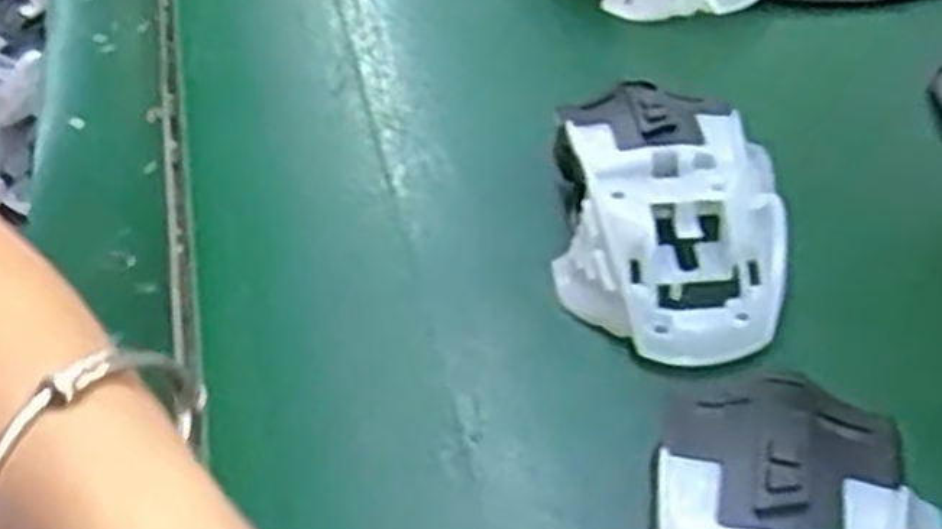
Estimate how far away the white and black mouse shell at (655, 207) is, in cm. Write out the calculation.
Opposite edges: (666, 90), (666, 367)
Real span ≈ 8.2 cm
Span in pixels = 367 - 90 = 277 px
Focal length ≈ 1150 px
Depth = focal length · real span / span in pixels = 1150 · 8.2 / 277 = 34.0 cm
